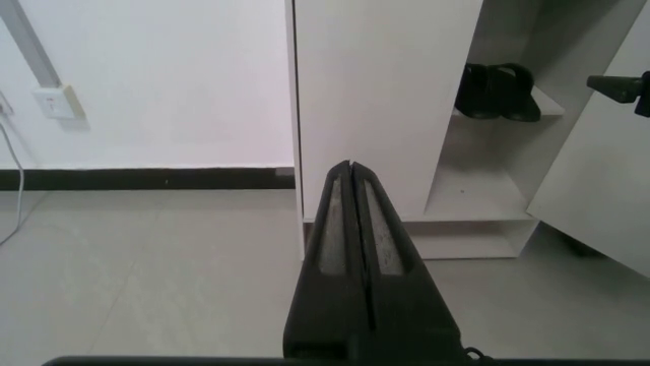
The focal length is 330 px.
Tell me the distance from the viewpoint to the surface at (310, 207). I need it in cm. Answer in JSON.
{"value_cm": 56.5}
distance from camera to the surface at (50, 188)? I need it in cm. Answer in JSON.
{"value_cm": 78.5}
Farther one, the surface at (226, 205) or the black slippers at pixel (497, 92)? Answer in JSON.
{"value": "surface at (226, 205)"}
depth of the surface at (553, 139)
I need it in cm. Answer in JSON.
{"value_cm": 53.5}
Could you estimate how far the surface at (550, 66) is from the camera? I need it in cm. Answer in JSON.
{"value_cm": 54.1}
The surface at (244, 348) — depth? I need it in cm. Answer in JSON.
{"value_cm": 54.1}
